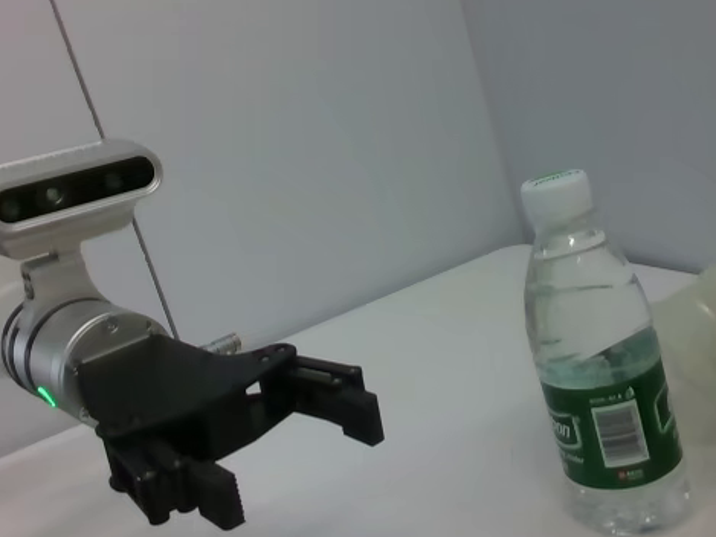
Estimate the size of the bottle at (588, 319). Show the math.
True size ≈ 18.0 cm
Opposite edges: (554, 174), (639, 533)
Size in the image = √((639 − 554)² + (533 − 174)²) = 369 px
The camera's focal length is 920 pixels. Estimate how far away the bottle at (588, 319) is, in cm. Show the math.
Depth = focal length × true size ÷ size in the image = 920 × 18.0 ÷ 369 = 44.9 cm
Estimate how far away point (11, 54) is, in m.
0.792
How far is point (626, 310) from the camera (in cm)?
43.3
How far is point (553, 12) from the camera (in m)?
0.830
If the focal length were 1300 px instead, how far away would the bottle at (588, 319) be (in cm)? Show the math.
Depth = focal length × true size ÷ size in the image = 1300 × 18.0 ÷ 369 = 63.4 cm
